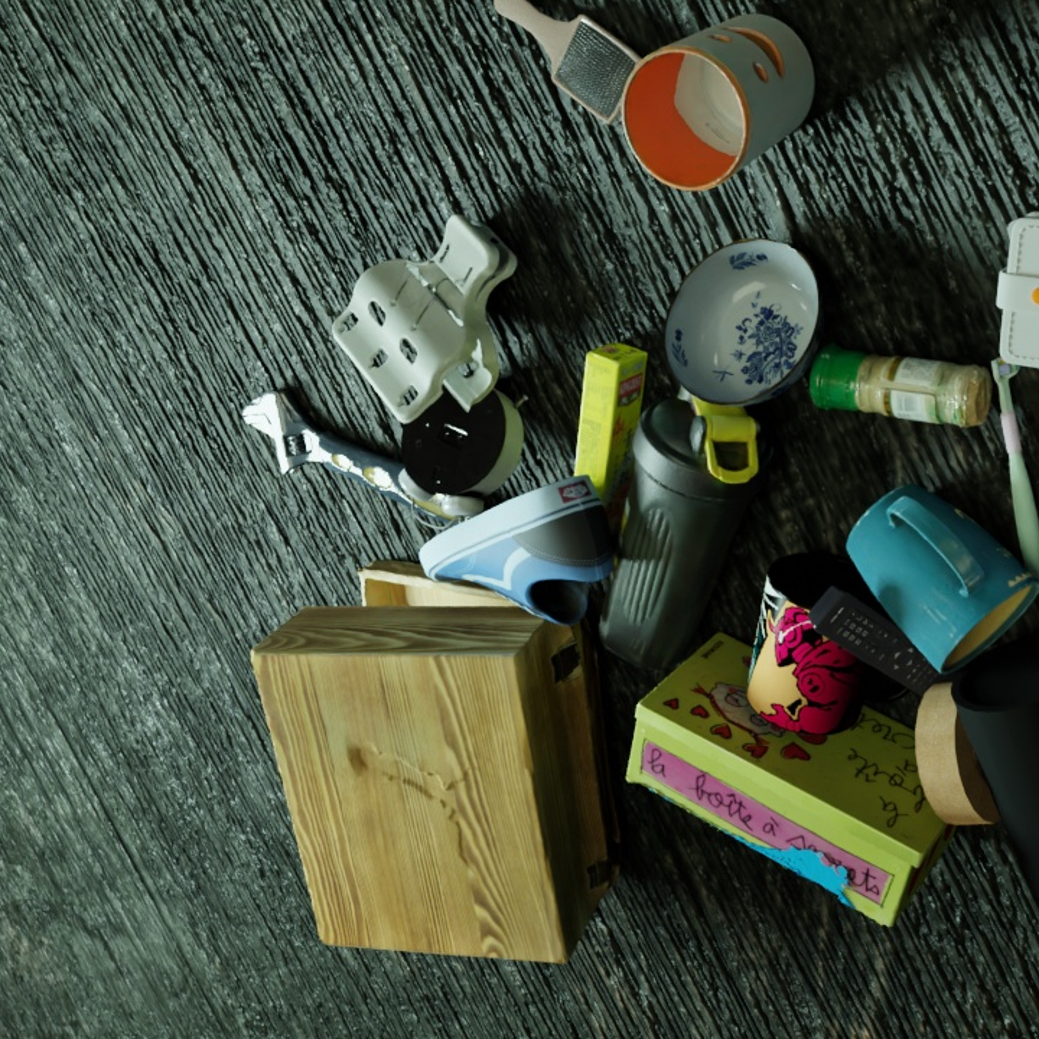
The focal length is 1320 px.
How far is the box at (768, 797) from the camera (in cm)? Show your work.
Edges: (651, 690), (939, 853)
Physical size parallel to the image plane ≈ 23.3 cm
Size in the image = √((939 − 651)² + (853 − 690)²) = 331 px
Distance from the camera = focal length × physical size ÷ size in the image = 1320 × 23.3 ÷ 331 = 92.9 cm
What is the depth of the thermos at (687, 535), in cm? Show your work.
Edges: (709, 423), (615, 655)
Physical size parallel to the image plane ≈ 17.7 cm
Size in the image = √((709 − 615)² + (655 − 423)²) = 250 px
Distance from the camera = focal length × physical size ÷ size in the image = 1320 × 17.7 ÷ 250 = 93.5 cm
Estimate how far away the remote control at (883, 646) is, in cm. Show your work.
Edges: (817, 600), (938, 681)
Physical size parallel to the image plane ≈ 9.6 cm
Size in the image = √((938 − 817)² + (681 − 600)²) = 146 px
Distance from the camera = focal length × physical size ÷ size in the image = 1320 × 9.6 ÷ 146 = 86.8 cm
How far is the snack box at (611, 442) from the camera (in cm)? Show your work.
Edges: (632, 346), (611, 518)
Physical size parallel to the image plane ≈ 12.8 cm
Size in the image = √((632 − 611)² + (518 − 346)²) = 173 px
Distance from the camera = focal length × physical size ÷ size in the image = 1320 × 12.8 ÷ 173 = 97.7 cm
